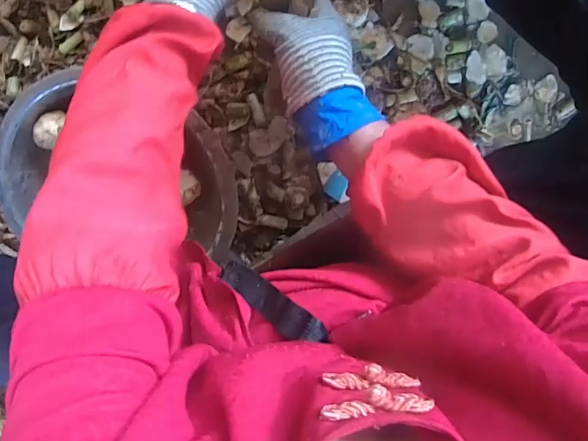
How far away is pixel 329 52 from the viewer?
1.177 ft

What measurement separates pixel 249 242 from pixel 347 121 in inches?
14.66

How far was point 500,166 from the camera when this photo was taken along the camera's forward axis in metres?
0.369

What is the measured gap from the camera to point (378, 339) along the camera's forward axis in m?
0.272

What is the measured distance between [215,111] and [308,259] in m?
0.220

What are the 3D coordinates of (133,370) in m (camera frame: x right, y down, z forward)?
(-0.071, 0.072, 0.207)

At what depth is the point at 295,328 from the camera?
0.330 metres

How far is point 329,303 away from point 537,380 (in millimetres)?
193

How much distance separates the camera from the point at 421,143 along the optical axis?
33.9 cm

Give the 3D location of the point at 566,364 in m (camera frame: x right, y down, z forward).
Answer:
(0.113, 0.065, 0.170)

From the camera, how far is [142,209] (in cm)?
27.1

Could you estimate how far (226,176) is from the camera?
0.554m

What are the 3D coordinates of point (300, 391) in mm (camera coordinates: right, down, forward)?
(5, 89, 238)

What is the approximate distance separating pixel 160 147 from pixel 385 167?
0.163 metres

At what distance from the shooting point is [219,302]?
1.239 feet

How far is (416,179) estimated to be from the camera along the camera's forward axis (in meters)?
0.339

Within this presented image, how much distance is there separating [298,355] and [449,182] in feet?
0.523
